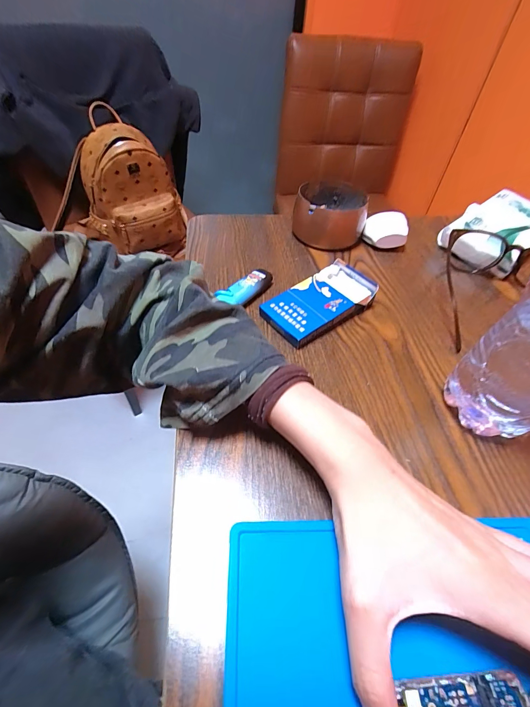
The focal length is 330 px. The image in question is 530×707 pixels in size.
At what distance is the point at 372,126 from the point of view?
43.06 inches

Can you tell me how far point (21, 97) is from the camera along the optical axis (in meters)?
0.74

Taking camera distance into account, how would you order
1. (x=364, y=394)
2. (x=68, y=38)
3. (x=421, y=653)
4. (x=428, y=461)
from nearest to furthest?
(x=421, y=653), (x=428, y=461), (x=364, y=394), (x=68, y=38)

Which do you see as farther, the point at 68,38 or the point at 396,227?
the point at 68,38

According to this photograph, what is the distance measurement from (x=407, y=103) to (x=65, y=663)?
141.8 centimetres

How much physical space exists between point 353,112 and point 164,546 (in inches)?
55.62

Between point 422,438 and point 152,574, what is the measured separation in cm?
86.0

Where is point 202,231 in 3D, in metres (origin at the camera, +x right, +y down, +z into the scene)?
(-0.078, -0.153, 0.418)

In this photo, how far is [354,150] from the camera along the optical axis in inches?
45.68

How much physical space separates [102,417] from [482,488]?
1.08 meters

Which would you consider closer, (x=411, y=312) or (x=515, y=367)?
(x=515, y=367)

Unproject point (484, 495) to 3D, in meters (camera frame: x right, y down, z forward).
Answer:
(0.148, 0.096, 0.226)

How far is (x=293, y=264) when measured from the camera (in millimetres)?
391

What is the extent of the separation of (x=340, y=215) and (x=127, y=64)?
105.5 cm

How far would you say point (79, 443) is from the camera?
1.00 meters

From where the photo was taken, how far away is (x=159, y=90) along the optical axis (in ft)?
3.08

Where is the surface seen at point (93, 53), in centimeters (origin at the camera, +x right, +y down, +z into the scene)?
(-51.9, -90.6, 101.1)

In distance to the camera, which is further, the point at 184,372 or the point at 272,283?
the point at 272,283

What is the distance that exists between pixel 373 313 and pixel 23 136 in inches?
35.47

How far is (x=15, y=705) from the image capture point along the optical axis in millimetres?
264

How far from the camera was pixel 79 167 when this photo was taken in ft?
2.48

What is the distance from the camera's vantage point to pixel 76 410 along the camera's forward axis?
106.0cm

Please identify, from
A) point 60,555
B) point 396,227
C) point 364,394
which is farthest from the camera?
point 60,555
